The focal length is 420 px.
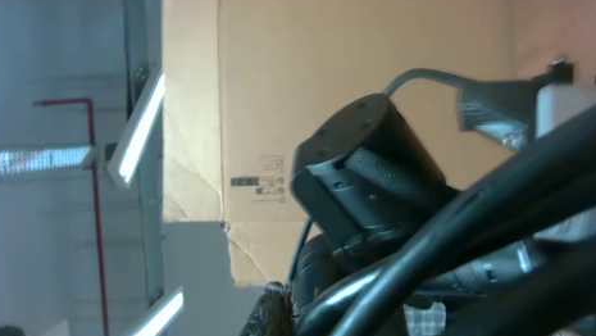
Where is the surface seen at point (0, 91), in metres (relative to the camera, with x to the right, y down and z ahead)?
(-2.067, -0.532, 2.914)

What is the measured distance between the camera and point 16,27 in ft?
10.141

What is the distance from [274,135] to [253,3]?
31.6cm

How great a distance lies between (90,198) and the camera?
3466mm

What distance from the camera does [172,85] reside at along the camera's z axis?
1.006 meters

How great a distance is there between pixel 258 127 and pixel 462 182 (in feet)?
1.592

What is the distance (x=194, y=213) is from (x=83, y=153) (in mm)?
2174

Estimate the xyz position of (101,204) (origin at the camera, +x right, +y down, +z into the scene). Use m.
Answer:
(-1.615, 0.299, 3.484)

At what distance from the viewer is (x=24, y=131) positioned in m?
3.084

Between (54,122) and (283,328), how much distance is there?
3.806 metres

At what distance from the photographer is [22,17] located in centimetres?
315.1

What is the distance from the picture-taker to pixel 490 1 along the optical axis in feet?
2.977

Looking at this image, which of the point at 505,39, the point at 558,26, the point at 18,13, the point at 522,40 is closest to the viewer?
the point at 558,26

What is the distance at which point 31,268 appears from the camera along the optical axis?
124.62 inches

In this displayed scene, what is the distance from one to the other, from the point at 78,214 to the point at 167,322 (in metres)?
1.143

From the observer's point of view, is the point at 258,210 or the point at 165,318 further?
the point at 165,318

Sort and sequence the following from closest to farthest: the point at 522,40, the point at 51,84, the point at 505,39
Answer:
1. the point at 522,40
2. the point at 505,39
3. the point at 51,84

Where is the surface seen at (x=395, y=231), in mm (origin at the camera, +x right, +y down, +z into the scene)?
(50, 33, 214)

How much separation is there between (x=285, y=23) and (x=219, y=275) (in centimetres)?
296.6

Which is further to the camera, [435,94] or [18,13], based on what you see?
[18,13]

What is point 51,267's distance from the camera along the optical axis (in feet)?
10.988

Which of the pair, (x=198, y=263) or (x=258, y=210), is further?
(x=198, y=263)

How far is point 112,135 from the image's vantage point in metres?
3.502
